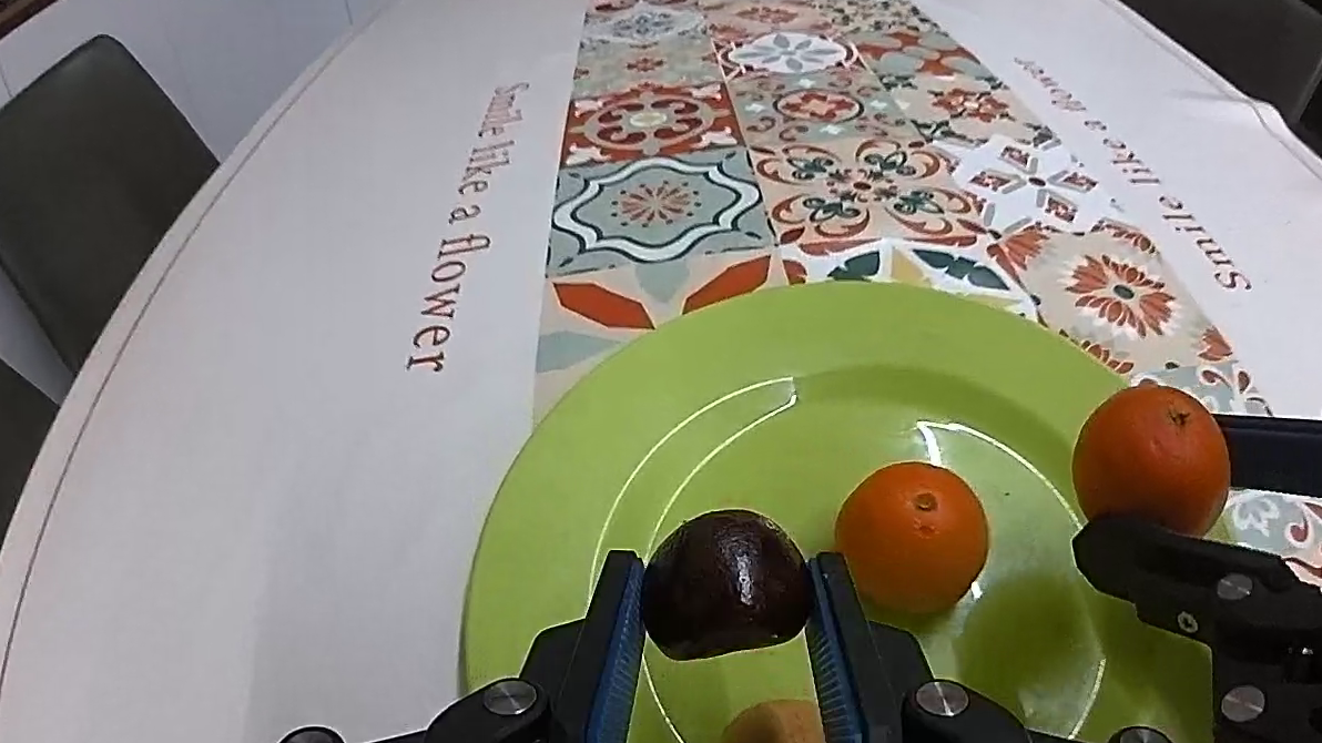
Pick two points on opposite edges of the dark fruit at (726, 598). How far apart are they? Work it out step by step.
Actual span ~ 2.4 cm
Edges: (711, 512), (736, 651)
Apparent span = sqrt((736 - 711)**2 + (651 - 512)**2) = 141 px
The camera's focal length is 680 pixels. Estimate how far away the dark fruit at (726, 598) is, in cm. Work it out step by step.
Distance from the camera = focal length * actual span / apparent span = 680 * 2.4 / 141 = 11.6 cm
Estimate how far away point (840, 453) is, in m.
0.206
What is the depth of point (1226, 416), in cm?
13.5
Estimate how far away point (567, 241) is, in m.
0.293
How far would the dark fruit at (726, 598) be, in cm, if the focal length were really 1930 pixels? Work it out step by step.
Distance from the camera = focal length * actual span / apparent span = 1930 * 2.4 / 141 = 32.9 cm
